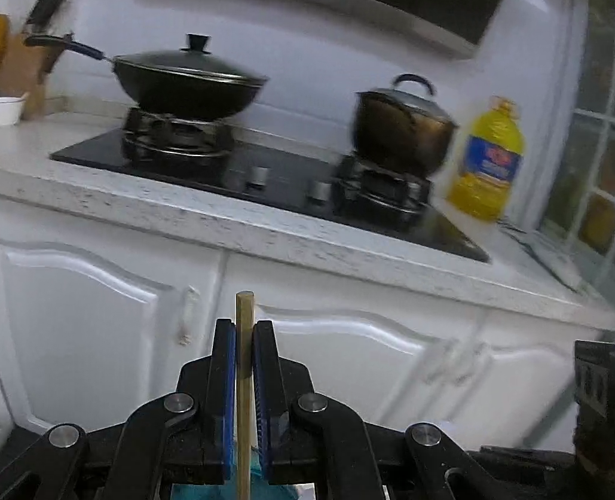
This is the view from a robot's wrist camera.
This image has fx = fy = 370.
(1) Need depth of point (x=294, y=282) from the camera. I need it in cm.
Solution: Estimated at 51.5 cm.
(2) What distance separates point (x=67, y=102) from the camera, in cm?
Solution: Close to 83.6 cm.
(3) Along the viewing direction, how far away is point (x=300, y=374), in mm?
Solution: Point (x=300, y=374) sits about 95 mm away.
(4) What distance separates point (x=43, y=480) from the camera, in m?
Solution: Estimated at 0.045 m.
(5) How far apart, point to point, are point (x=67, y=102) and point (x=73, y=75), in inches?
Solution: approx 3.3 in
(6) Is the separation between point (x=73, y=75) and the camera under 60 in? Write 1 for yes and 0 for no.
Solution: 1
